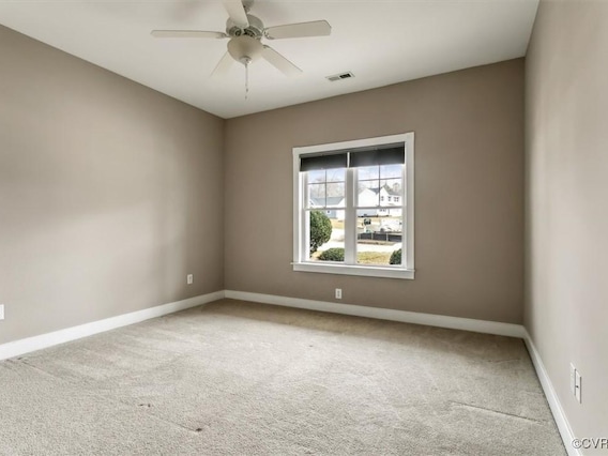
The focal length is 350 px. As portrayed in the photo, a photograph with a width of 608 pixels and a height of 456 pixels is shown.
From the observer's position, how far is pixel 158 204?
4335mm

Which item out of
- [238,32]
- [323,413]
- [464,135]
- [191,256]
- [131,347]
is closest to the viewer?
[323,413]

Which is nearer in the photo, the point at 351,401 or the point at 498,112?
the point at 351,401

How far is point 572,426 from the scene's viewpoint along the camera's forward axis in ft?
5.76

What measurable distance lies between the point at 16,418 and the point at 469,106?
14.9 ft

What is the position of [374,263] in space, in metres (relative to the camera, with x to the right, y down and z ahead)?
(0.87, 0.45, 4.39)

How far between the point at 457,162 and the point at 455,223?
2.16 feet

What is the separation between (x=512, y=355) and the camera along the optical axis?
302 cm

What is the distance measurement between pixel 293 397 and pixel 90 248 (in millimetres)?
2650

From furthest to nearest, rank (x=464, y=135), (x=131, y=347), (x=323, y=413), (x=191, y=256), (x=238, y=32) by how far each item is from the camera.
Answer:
(x=191, y=256) > (x=464, y=135) > (x=131, y=347) > (x=238, y=32) > (x=323, y=413)

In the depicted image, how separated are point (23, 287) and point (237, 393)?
2210 millimetres

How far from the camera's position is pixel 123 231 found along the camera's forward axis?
154 inches

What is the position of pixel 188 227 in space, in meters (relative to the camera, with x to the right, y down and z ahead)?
(-1.59, -0.01, 4.79)

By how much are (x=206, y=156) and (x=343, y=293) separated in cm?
275

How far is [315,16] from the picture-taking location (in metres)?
2.82

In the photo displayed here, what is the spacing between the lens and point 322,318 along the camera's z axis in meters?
4.25

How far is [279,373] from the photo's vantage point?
2.68 m

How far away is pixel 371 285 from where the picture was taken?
4.29 m

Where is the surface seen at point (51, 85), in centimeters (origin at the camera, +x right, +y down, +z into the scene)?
(-237, -134, 323)

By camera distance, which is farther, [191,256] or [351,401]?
[191,256]

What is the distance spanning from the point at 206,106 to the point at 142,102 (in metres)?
0.93

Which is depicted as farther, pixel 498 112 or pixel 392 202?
pixel 392 202

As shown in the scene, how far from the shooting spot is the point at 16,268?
2.97 meters
